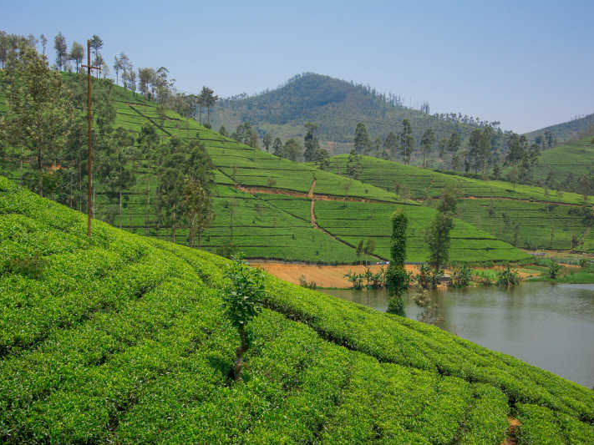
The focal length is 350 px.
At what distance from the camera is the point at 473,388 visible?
17855 millimetres

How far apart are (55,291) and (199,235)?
51.6m

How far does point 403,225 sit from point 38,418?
39.0 m

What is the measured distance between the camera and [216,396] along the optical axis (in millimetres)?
12579

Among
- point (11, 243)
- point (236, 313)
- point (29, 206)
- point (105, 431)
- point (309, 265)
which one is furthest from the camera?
point (309, 265)

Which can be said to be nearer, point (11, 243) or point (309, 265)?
point (11, 243)

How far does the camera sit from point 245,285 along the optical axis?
13.4 meters

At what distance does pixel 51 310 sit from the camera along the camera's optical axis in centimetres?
1387

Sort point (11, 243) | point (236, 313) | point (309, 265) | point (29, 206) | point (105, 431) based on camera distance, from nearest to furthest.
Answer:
point (105, 431) < point (236, 313) < point (11, 243) < point (29, 206) < point (309, 265)

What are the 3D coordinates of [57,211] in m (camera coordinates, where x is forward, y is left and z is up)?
(21.89, 15.31, 0.68)

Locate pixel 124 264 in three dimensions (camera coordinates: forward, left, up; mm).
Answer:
(19767, 9883, -2411)

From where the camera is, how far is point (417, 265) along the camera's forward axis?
77.2 meters

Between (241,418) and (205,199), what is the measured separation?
4771 centimetres

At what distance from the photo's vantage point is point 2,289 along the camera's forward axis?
44.7 ft

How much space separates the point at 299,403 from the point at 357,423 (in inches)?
91.1

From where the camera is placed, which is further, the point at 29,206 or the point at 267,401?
the point at 29,206

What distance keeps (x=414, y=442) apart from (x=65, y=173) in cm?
6900

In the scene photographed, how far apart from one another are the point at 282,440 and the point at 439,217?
65505 mm

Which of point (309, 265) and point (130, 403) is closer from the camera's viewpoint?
point (130, 403)

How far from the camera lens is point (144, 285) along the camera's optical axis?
18.2 metres

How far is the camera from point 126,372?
12396 mm

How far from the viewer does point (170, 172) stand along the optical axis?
63136mm

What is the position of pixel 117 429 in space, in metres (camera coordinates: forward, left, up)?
(10.66, 5.56, -6.42)
